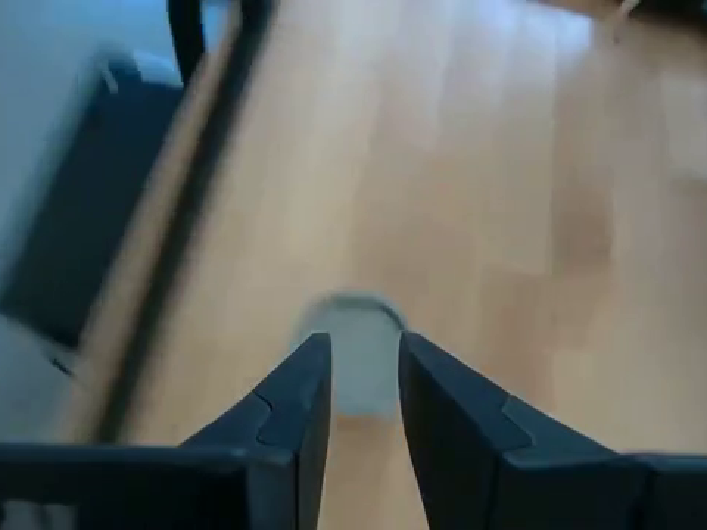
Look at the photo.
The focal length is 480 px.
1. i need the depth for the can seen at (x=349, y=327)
251 millimeters from the camera.
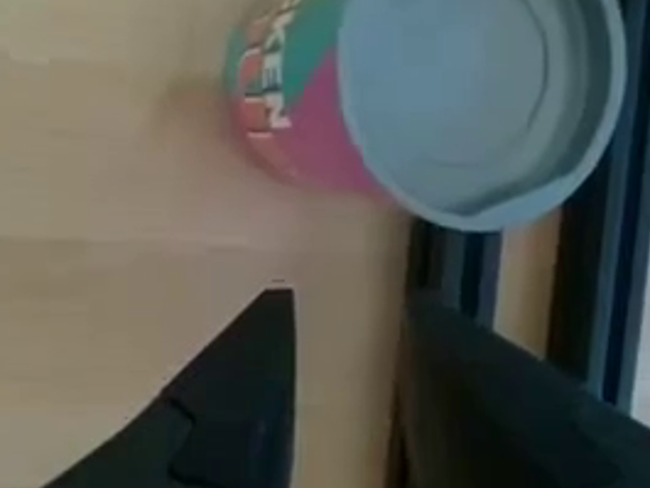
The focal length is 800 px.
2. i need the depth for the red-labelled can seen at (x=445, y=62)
163 millimeters from the camera.
